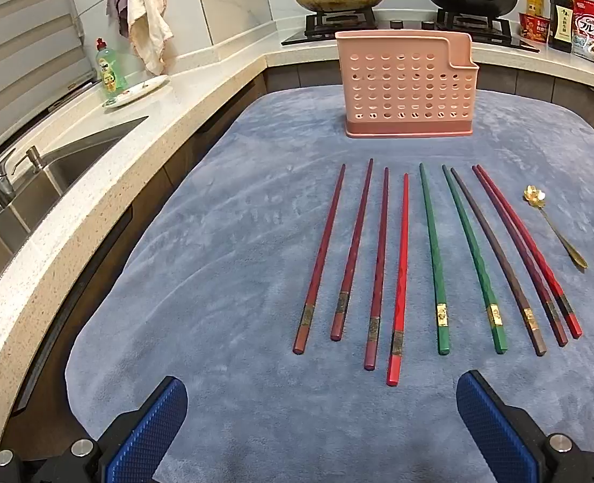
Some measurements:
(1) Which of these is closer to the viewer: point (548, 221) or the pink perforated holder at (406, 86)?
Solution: Point (548, 221)
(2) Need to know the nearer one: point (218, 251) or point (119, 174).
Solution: Point (218, 251)
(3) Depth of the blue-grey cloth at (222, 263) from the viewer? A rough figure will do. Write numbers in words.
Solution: Thirty centimetres
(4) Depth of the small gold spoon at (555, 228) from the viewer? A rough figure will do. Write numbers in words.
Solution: Twenty-six centimetres
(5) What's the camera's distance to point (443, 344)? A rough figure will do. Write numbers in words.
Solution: Twenty centimetres
